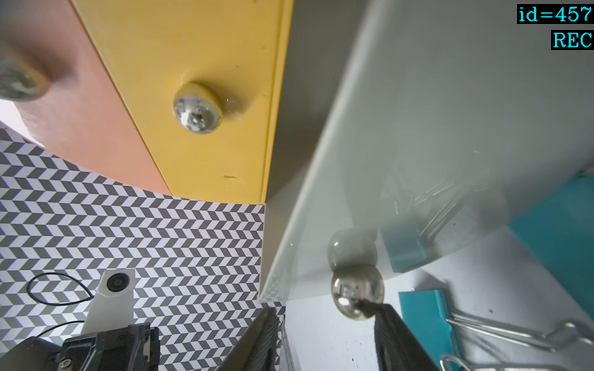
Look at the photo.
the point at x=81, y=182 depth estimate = 518 millimeters
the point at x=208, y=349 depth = 599 millimeters
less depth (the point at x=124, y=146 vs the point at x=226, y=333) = the point at x=124, y=146
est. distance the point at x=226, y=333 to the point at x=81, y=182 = 534 millimeters
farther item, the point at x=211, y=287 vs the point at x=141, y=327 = the point at x=211, y=287
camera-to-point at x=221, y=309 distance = 612 millimeters
